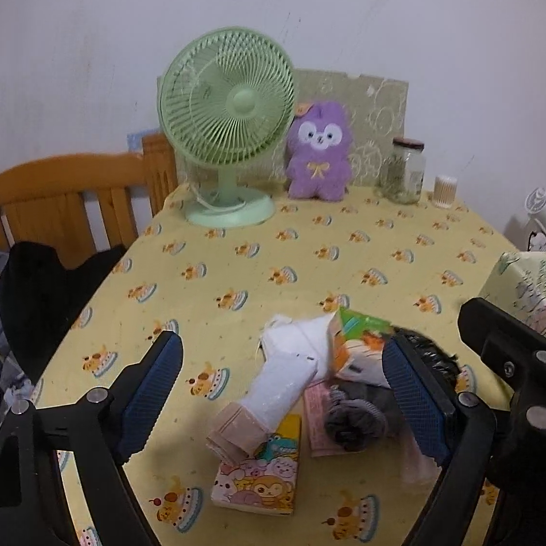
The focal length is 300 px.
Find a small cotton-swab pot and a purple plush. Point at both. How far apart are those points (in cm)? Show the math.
Small cotton-swab pot: at (445, 191), depth ≈ 60.2 cm
Purple plush: at (319, 152), depth ≈ 57.9 cm
Gap across the image ≈ 30.7 cm
Depth gap = 60.2 − 57.9 = 2.3 cm
Straight-line distance = √(gap across the image² + depth gap²) = √(30.7² + 2.3²) = 30.8 cm
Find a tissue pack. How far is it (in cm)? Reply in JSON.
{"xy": [357, 345], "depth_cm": 19.6}
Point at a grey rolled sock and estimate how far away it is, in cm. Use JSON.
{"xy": [350, 420], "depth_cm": 16.6}
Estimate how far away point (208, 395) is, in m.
0.226
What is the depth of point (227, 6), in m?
0.489
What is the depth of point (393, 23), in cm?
50.6
